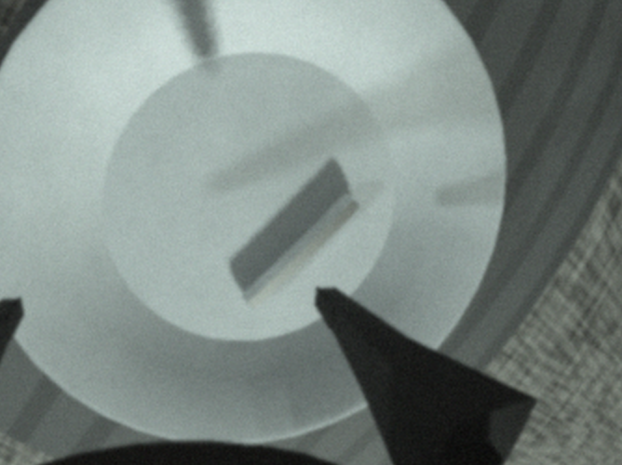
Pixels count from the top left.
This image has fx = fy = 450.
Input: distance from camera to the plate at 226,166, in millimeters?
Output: 148 millimeters.
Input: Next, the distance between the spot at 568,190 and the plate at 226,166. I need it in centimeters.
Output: 18.0 centimeters.
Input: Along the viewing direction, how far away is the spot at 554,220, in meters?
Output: 0.216 meters.
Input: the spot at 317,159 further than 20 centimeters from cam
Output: No.
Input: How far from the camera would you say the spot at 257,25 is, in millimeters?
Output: 131 millimeters.
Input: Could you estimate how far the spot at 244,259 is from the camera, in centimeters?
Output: 16.2 centimeters.
